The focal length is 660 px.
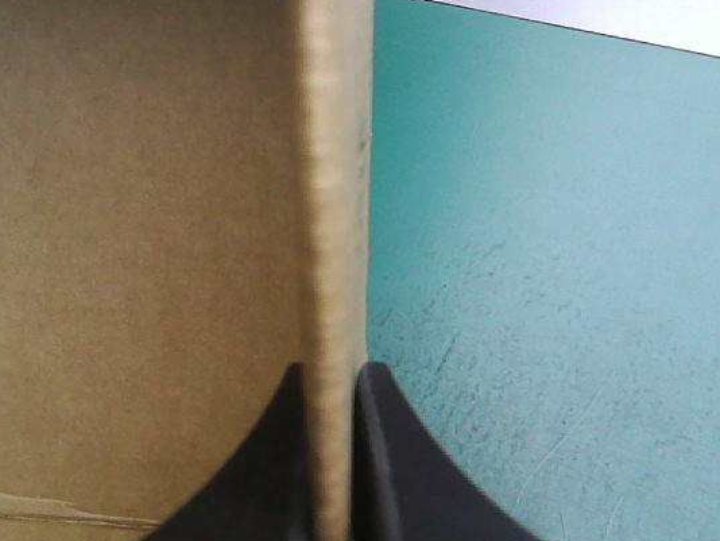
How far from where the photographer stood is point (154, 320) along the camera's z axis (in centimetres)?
18.1

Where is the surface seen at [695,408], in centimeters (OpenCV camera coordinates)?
(19.6, 8.0, 40.9)

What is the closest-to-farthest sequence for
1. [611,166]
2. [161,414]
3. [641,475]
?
[161,414]
[641,475]
[611,166]

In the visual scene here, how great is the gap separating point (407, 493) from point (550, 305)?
38.5 cm

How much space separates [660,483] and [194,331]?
318 mm

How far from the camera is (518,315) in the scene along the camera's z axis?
447 mm

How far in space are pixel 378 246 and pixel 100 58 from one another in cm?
33.1

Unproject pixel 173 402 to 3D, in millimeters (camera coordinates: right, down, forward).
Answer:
(-52, 37, 187)

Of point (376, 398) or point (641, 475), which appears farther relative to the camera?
point (641, 475)

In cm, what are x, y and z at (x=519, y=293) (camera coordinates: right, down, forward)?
(10.7, 1.5, 45.3)

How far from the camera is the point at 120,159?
0.169 meters

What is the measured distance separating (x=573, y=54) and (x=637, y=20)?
58 mm

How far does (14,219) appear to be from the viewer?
0.172 metres

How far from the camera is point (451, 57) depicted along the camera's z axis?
0.551m

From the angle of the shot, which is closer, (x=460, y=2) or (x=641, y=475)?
(x=641, y=475)

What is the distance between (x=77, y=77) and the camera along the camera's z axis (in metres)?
0.163

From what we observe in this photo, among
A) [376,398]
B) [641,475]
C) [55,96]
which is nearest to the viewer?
[376,398]

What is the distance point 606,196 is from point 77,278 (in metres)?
0.393

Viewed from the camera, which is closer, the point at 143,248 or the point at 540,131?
the point at 143,248

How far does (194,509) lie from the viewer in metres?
0.075

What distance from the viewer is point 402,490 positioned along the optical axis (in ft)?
0.267

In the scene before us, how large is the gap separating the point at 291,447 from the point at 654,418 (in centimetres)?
37.3

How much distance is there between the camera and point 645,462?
399 millimetres
